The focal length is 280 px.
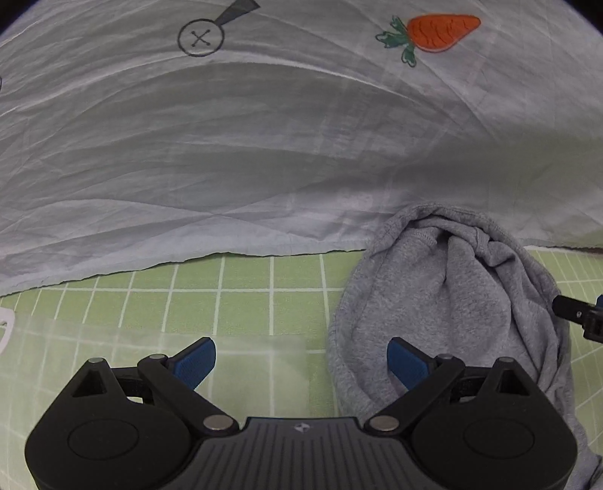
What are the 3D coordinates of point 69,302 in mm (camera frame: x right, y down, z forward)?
(-197, 23, 179)

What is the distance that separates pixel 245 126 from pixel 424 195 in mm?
153

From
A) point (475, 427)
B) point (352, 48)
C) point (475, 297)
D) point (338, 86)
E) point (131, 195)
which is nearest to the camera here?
point (475, 427)

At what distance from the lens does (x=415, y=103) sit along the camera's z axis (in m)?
0.149

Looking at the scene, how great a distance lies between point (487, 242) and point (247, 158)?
206 mm

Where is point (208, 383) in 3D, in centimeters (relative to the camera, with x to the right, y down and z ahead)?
(-5.7, 6.7, 15.9)

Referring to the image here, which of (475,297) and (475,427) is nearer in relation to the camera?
(475,427)

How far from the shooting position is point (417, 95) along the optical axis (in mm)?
145

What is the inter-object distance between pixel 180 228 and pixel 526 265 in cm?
30.6

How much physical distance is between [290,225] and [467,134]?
159mm

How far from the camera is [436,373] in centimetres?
8.2

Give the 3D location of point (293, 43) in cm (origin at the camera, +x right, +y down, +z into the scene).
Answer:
(-0.4, -13.3, 12.2)

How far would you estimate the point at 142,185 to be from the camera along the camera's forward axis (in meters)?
0.186

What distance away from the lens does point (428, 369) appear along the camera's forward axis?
0.094 meters

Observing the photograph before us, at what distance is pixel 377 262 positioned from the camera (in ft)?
0.671

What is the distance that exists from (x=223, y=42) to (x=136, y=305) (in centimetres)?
18.8

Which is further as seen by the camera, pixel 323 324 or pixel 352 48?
pixel 323 324

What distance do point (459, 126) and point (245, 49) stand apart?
15.2 centimetres

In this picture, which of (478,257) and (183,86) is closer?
(183,86)

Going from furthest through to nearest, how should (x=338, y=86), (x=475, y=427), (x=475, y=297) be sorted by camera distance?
(x=475, y=297)
(x=338, y=86)
(x=475, y=427)

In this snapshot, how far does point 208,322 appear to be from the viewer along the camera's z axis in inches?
7.17

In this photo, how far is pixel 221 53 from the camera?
12.2cm

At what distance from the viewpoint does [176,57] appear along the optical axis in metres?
0.118
